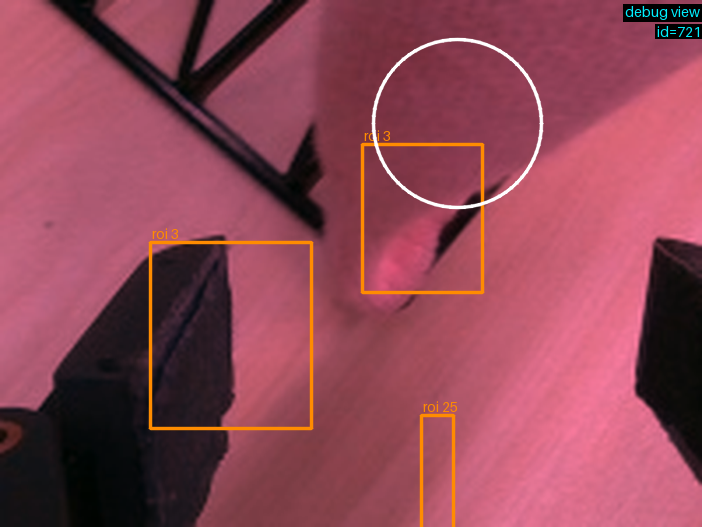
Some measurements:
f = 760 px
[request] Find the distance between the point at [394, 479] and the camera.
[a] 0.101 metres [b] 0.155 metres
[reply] b
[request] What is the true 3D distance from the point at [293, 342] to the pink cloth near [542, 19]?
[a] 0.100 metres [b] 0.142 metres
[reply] a
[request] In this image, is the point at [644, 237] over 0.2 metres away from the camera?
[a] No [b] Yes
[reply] a
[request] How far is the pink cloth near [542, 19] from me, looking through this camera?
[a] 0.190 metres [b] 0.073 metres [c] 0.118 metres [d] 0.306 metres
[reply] b
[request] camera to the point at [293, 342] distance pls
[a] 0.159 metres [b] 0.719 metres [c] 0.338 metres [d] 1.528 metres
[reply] a
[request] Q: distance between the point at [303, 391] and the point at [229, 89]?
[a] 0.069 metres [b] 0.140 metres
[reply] a
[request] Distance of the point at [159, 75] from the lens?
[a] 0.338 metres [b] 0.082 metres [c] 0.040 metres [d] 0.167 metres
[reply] d
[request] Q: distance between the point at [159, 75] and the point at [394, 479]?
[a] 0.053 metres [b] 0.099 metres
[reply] b
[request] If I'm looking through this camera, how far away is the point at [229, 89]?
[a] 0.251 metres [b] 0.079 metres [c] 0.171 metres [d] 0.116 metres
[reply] c
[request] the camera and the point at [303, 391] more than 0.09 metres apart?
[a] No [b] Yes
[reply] b
